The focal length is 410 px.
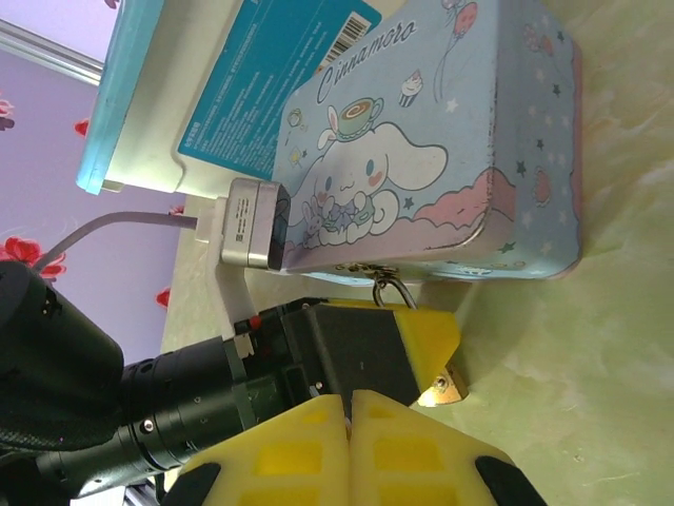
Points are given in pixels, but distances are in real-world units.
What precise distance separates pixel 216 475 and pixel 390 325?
0.372ft

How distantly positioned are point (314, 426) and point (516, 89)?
14.5 centimetres

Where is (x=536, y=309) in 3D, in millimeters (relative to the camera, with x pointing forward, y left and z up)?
(193, -93, -26)

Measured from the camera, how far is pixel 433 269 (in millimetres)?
188

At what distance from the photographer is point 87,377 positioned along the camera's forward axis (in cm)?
16.1

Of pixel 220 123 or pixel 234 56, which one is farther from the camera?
pixel 220 123

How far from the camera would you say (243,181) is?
19.8 centimetres

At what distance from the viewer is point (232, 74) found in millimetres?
327

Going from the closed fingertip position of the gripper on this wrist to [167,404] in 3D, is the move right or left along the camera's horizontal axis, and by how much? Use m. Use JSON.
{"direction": "left", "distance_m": 0.077}

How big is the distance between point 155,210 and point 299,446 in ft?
2.726

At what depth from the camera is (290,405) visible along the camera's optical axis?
16.3cm

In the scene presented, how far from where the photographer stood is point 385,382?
0.531 feet

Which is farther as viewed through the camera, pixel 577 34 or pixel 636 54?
pixel 577 34

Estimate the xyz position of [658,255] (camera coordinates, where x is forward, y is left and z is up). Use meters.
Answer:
(0.159, -0.125, -0.001)

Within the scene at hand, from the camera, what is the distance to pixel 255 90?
0.343 meters

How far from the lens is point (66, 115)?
754 mm

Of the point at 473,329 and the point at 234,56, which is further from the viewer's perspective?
the point at 234,56

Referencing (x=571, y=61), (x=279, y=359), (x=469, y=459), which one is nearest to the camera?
(x=469, y=459)

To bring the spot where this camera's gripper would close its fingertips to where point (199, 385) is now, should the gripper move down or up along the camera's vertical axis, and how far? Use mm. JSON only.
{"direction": "down", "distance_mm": 21}

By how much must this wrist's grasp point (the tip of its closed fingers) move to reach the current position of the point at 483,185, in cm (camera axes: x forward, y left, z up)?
(4.9, -4.8, 6.0)

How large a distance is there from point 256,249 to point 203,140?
0.213 m

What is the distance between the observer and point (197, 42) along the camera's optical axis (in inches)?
11.76

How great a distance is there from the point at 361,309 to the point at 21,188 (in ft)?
2.521

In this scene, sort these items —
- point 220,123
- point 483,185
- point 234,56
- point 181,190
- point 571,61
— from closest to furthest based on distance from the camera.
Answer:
point 483,185 → point 571,61 → point 234,56 → point 220,123 → point 181,190

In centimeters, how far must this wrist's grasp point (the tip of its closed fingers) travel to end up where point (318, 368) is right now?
7.0

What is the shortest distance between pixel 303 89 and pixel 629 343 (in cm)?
23.3

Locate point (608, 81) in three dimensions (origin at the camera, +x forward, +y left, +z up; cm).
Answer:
(18.9, -12.5, 8.0)
